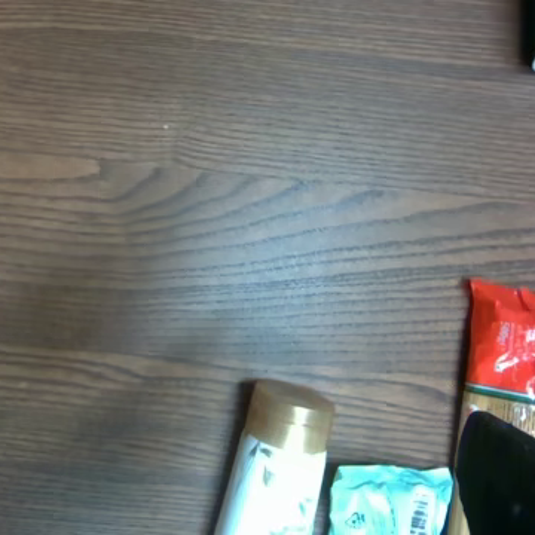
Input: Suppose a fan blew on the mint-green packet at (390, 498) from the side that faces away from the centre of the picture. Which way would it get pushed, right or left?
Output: left
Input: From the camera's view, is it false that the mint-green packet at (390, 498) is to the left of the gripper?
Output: yes
